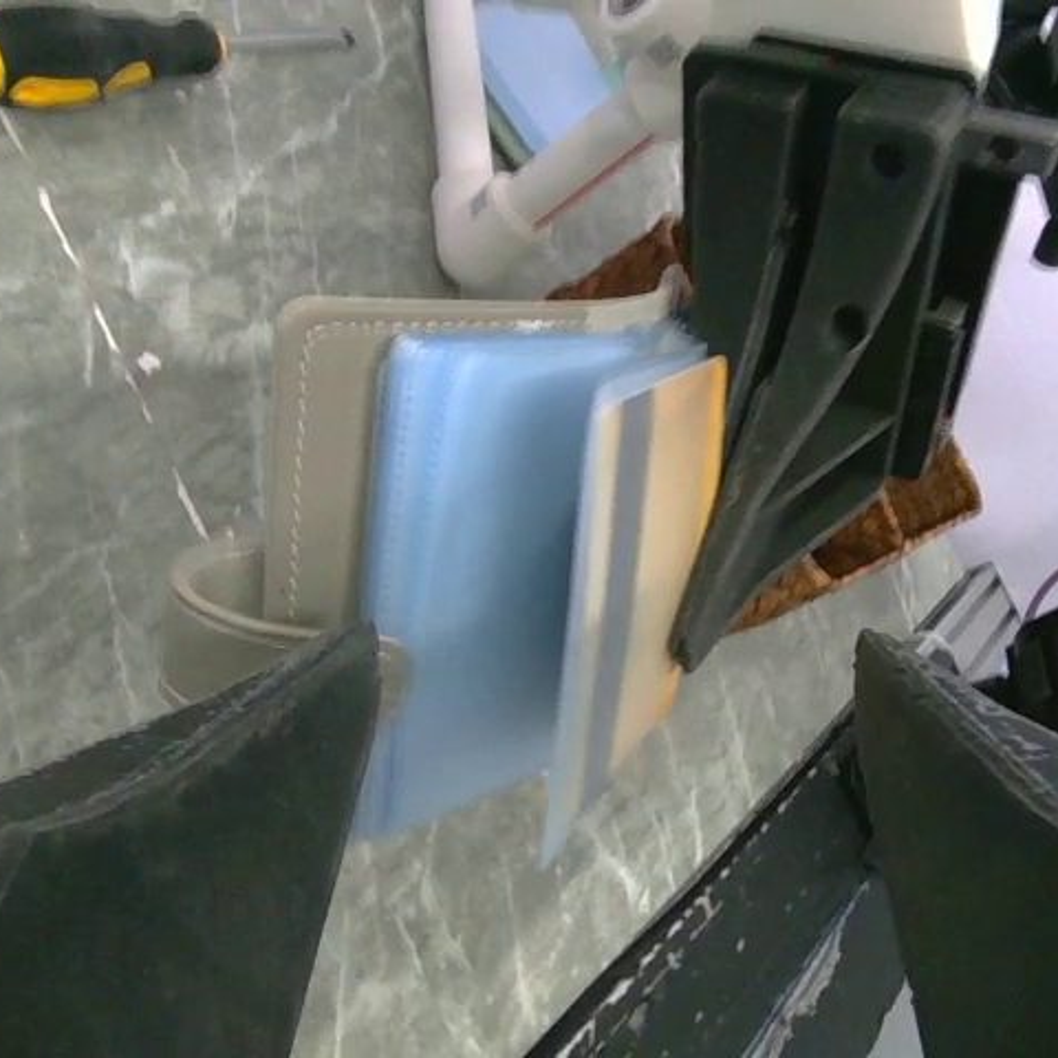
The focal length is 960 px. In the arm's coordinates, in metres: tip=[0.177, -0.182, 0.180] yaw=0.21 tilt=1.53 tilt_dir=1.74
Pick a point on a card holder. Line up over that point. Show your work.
Card holder: pixel (461, 552)
Spot straight below the gripper: (474, 710)
Error right in the picture ≈ -0.019 m
Error up in the picture ≈ 0.017 m
Picture right, in the arm's axes = (cos(yaw), sin(yaw)) = (cos(0.21), sin(0.21)) = (0.978, 0.208)
Picture up, in the arm's axes = (-sin(yaw), cos(yaw)) = (-0.208, 0.978)
Move = error right × picture right + error up × picture up = -0.019 × (0.978, 0.208) + 0.017 × (-0.208, 0.978) = (-0.022, 0.013) m
Target = tip + move = (0.177, -0.182) + (-0.022, 0.013) = (0.155, -0.169) m
Length of the move = √((-0.022)² + 0.013²) = 0.026 m
Lined up before moving (within 0.02 m)? 0.026 ≥ 0.02, so no
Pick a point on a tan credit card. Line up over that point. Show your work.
Tan credit card: pixel (653, 519)
Spot straight below the gripper: (474, 710)
Error right in the picture ≈ 0.014 m
Error up in the picture ≈ 0.035 m
Picture right, in the arm's axes = (cos(yaw), sin(yaw)) = (cos(0.21), sin(0.21)) = (0.978, 0.208)
Picture up, in the arm's axes = (-sin(yaw), cos(yaw)) = (-0.208, 0.978)
Move = error right × picture right + error up × picture up = 0.014 × (0.978, 0.208) + 0.035 × (-0.208, 0.978) = (0.006, 0.037) m
Target = tip + move = (0.177, -0.182) + (0.006, 0.037) = (0.183, -0.145) m
Length of the move = √(0.006² + 0.037²) = 0.037 m
Lined up before moving (within 0.02 m)? 0.037 ≥ 0.02, so no
